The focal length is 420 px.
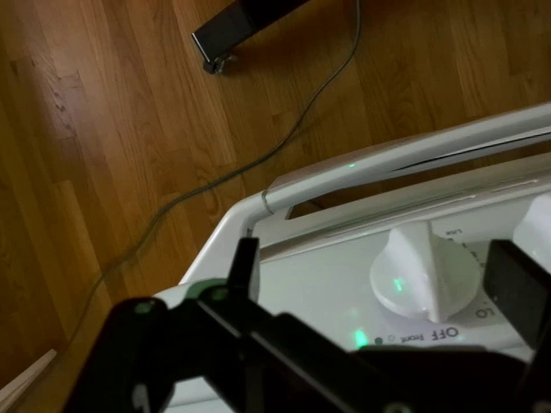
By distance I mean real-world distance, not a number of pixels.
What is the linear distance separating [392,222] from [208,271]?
0.14 metres

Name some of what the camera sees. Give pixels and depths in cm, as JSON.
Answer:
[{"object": "floor", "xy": [93, 143], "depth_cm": 115.7}]

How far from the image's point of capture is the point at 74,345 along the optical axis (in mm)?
1294

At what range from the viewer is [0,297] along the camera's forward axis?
1303 mm

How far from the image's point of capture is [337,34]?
1011 mm

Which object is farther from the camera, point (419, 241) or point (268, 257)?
point (268, 257)

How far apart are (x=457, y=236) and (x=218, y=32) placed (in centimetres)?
83.2

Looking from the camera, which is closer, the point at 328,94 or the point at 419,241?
the point at 419,241

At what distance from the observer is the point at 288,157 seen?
3.562 ft

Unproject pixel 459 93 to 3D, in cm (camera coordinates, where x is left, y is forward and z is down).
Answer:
(-44.4, 100.2, -27.4)

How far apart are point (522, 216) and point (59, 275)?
4.249 feet

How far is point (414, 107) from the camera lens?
1.02 metres

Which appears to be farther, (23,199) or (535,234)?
(23,199)

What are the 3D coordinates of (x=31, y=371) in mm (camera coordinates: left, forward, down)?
(691, 1223, 471)

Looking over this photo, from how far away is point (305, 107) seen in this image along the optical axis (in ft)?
3.46

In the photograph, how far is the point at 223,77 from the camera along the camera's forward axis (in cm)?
106.8

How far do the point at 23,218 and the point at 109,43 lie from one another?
0.56 metres

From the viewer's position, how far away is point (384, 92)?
3.356 ft
